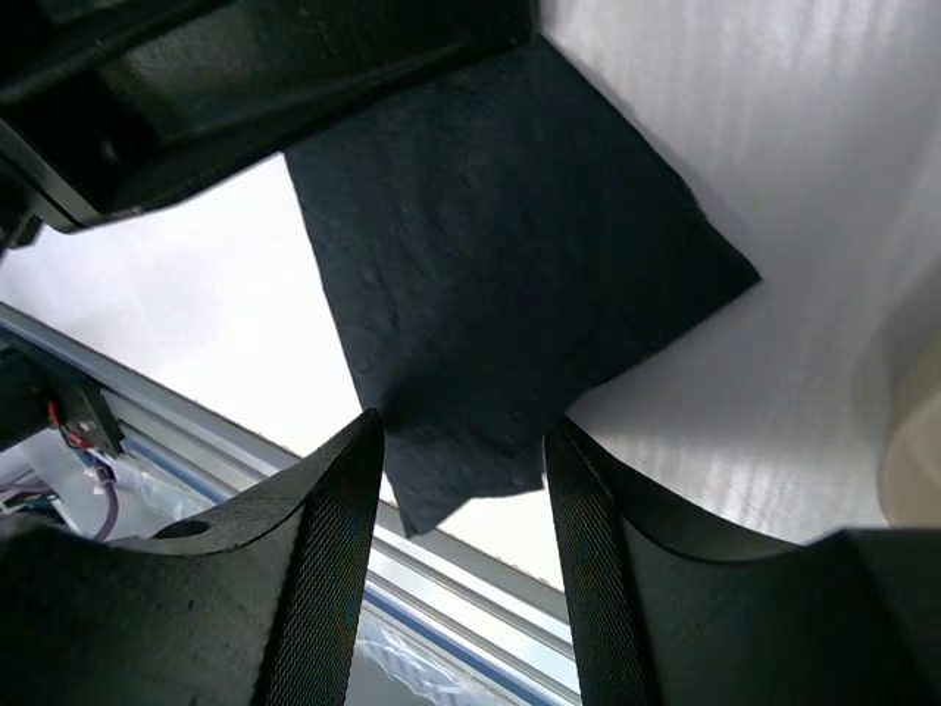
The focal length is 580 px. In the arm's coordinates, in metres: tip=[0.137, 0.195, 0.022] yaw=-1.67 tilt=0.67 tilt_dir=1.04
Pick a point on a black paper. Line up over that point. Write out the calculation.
Black paper: pixel (510, 250)
Going straight down, the gripper lands at: (478, 407)
Offset right in the image ≈ 0.006 m
Offset up in the image ≈ 0.045 m
Image right, in the arm's axes = (cos(yaw), sin(yaw)) = (cos(-1.67), sin(-1.67)) = (-0.099, -0.995)
Image up, in the arm's axes = (-sin(yaw), cos(yaw)) = (0.995, -0.099)
Move = offset right · image right + offset up · image up = 0.006 · (-0.099, -0.995) + 0.045 · (0.995, -0.099) = (0.044, -0.010) m
Target = tip + move = (0.137, 0.195) + (0.044, -0.010) = (0.181, 0.185) m
Length of the move = √(0.044² + (-0.010)²) = 0.045 m
Lined up already (within 0.02 m)? 0.045 ≥ 0.02, so no
